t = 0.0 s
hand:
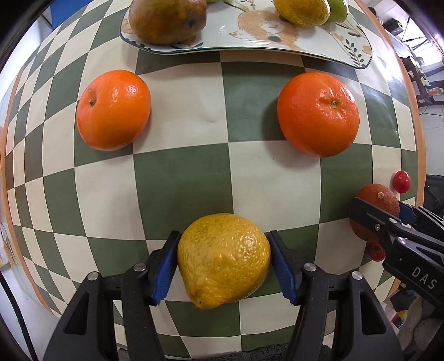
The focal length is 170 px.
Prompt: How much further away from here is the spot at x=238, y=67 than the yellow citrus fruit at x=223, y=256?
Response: About 3.8 cm

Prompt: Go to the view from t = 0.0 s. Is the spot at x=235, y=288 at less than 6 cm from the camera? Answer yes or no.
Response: No

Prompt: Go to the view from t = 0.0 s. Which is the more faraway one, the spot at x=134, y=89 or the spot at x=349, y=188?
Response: The spot at x=349, y=188

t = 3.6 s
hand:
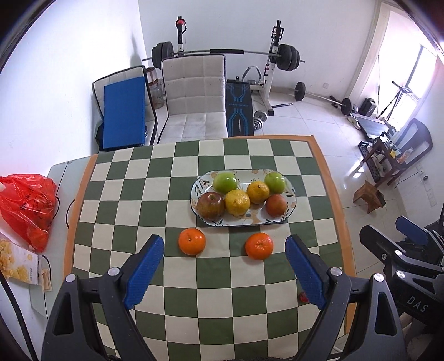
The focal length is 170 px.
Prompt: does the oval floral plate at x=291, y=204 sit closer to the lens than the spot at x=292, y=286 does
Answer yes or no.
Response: No

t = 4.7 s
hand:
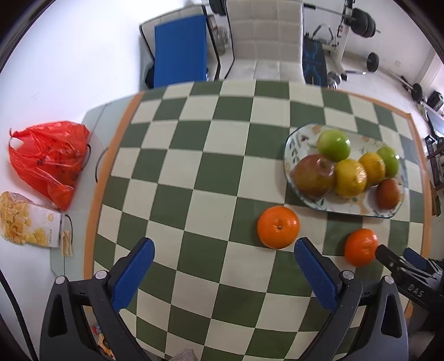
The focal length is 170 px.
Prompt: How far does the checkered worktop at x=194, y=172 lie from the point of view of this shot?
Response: About 31.2 cm

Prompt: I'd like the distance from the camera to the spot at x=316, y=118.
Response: About 29.3 cm

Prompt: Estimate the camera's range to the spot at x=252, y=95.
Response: About 33.5 cm

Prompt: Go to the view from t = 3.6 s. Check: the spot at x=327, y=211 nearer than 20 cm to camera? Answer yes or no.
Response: No

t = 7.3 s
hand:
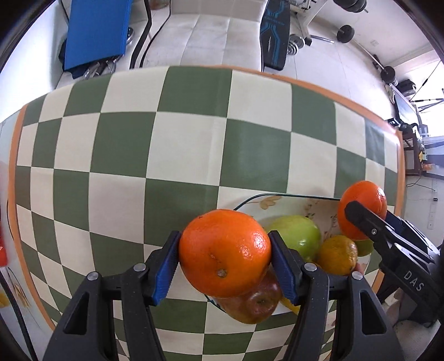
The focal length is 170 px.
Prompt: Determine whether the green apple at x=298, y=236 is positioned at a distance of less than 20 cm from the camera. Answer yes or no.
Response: Yes

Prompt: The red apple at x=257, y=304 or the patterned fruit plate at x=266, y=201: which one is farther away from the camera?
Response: The patterned fruit plate

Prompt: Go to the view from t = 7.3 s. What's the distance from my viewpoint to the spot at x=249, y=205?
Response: About 16.1 cm

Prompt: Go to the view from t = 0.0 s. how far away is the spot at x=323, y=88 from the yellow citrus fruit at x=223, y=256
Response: About 11.3 cm

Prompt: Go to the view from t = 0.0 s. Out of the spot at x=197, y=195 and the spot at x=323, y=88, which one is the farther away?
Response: The spot at x=197, y=195

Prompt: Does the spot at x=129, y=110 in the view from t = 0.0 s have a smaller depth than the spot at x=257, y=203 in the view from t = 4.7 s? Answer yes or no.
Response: Yes

